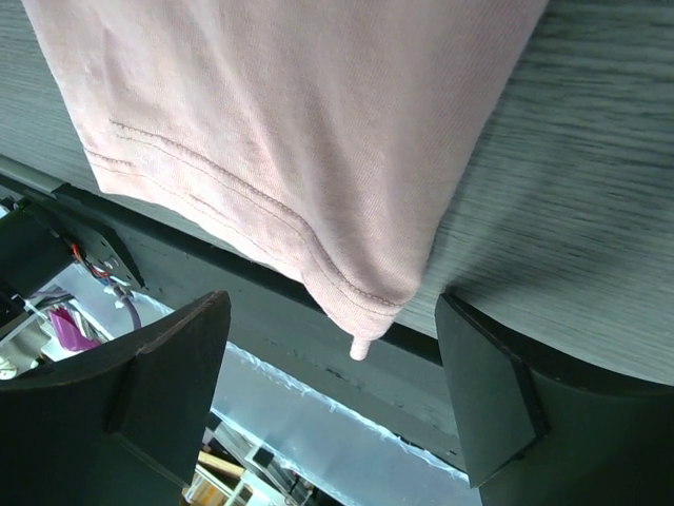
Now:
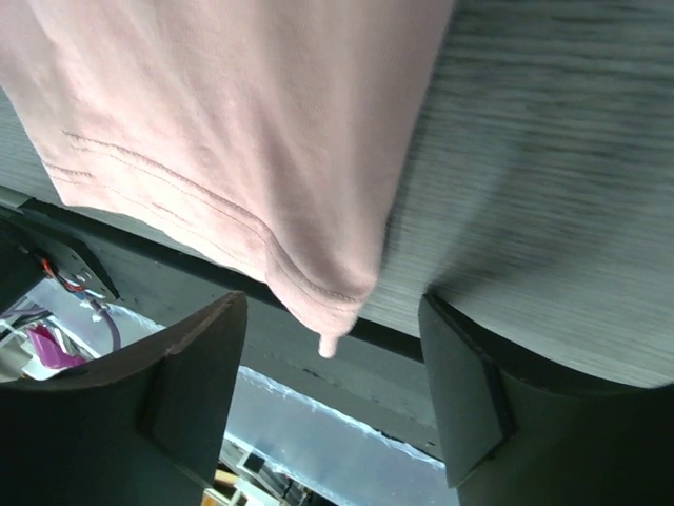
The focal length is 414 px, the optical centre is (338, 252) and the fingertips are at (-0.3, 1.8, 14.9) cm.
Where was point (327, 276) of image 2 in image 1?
[369, 279]
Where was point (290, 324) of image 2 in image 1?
[318, 323]
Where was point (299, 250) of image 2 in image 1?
[342, 251]
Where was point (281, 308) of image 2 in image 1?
[314, 308]
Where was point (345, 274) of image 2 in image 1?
[388, 278]
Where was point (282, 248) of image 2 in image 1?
[323, 248]
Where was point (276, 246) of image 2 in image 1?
[317, 245]
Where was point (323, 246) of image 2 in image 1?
[368, 248]
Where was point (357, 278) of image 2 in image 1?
[400, 283]
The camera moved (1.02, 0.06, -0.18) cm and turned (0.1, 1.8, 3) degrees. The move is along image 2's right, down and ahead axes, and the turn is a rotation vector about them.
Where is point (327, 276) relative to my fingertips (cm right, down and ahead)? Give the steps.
Same point in image 1: (369, 279)
Lens distortion: small
Corrected for the turn = (369, 279) rotated by (-0.1, -1.8, -3) degrees = (357, 278)
Parallax in x = 357 − 327 = 30 px
Pixels from centre = 357 − 338 = 19 px
Depth = (focal length × move right − pixels from centre × move ahead) ÷ parallax = (414 × 1.02 − 19 × (-0.18)) ÷ 30 = (422.28 − (-3.42)) ÷ 30 = 425.7 ÷ 30 = 14.2 cm
Right of the camera = (x − centre x) × depth ÷ focal length = (327 − 338) × 14.2 ÷ 414 = -0.4 cm
Down from the camera = (y − centre y) × depth ÷ focal length = (276 − 252) × 14.2 ÷ 414 = 0.8 cm
From the fingertips = (right, down, depth) − fingertips = (-0.4, 0.8, 14.2) − (-0.3, 1.8, 14.9) = (-0.1, -1.0, -0.7) cm
Would closing now pinch that exact spot? maybe
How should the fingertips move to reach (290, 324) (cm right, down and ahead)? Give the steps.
Same point in image 1: (318, 323)
Lens distortion: small
Corrected for the turn = (318, 323) rotated by (-0.1, -1.8, -3) degrees = (309, 325)
Parallax in x = 309 − 290 = 19 px
Pixels from centre = 309 − 338 = -29 px
Depth = (focal length × move right − pixels from centre × move ahead) ÷ parallax = (414 × 1.02 − (-29) × (-0.18)) ÷ 19 = (422.28 − 5.22) ÷ 19 = 417.06 ÷ 19 = 22.0 cm
Right of the camera = (x − centre x) × depth ÷ focal length = (290 − 338) × 22.0 ÷ 414 = -2.6 cm
Down from the camera = (y − centre y) × depth ÷ focal length = (324 − 252) × 22.0 ÷ 414 = 3.8 cm
From the fingertips = (right, down, depth) − fingertips = (-2.6, 3.8, 22.0) − (-0.3, 1.8, 14.9) = (-2.3, 2.0, 7.1) cm
Would closing now pinch that exact spot? no
